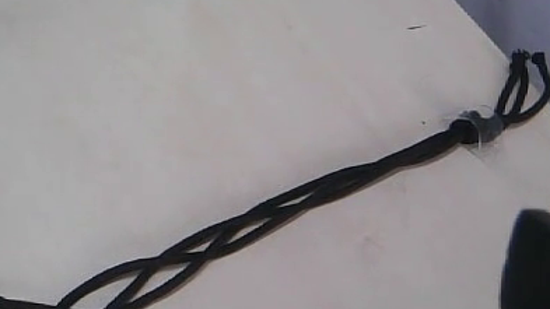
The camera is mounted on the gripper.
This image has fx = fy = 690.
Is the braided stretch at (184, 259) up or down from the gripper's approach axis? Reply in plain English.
In the gripper's own frame, the vertical direction toward the braided stretch at (184, 259) is down.
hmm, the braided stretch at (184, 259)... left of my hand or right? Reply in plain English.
With respect to the fingers, the braided stretch at (184, 259) is located on the left.
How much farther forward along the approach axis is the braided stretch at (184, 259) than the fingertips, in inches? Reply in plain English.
To be level with the braided stretch at (184, 259), the gripper must still advance 11.9 in.
